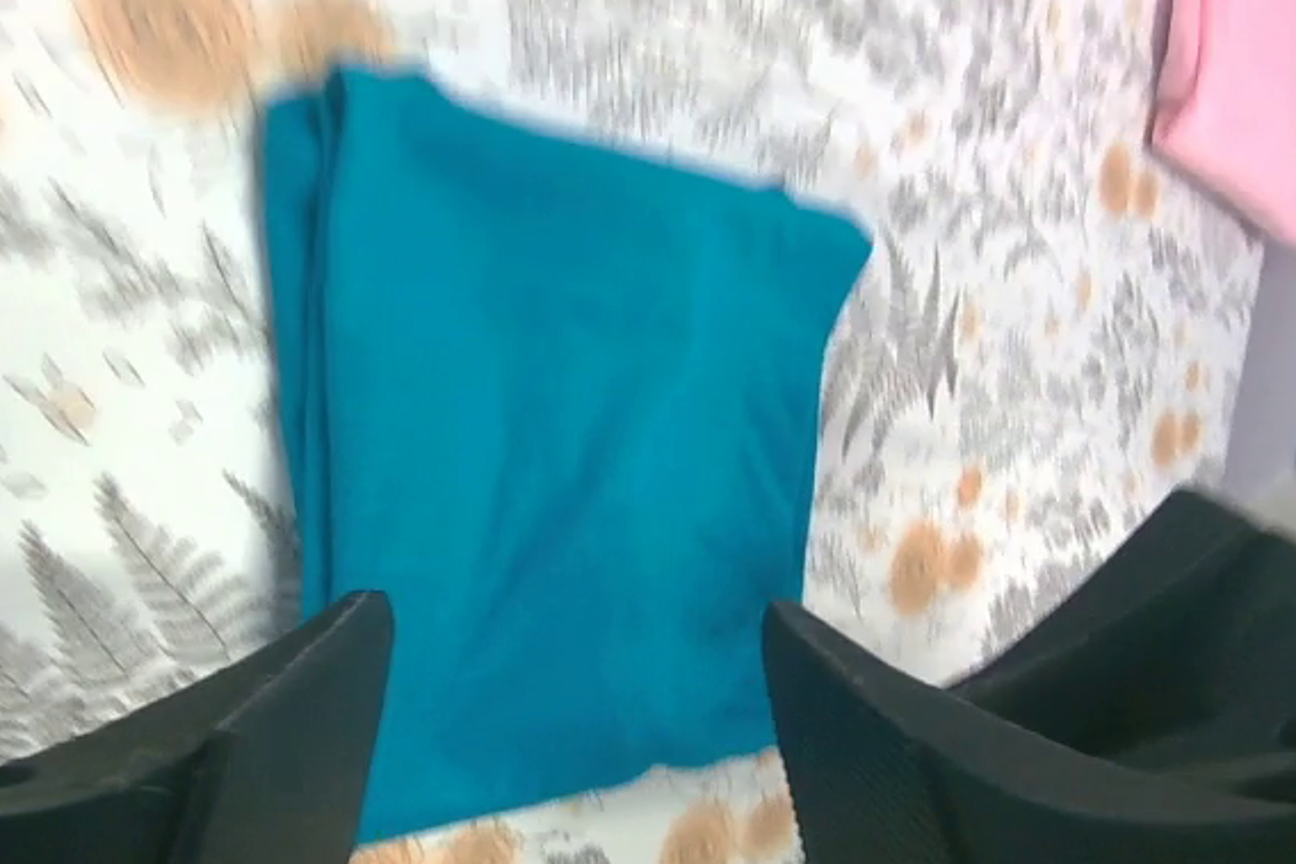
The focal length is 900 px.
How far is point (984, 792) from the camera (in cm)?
7.1
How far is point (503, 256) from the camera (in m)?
0.262
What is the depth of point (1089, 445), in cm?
51.7
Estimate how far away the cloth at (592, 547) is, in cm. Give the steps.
True span ≈ 20.9 cm
Edges: (559, 139), (612, 784)
Apparent span = sqrt((612 - 559)^2 + (784 - 139)^2) = 647 px
Depth = focal length * true span / apparent span = 900 * 20.9 / 647 = 29.1 cm
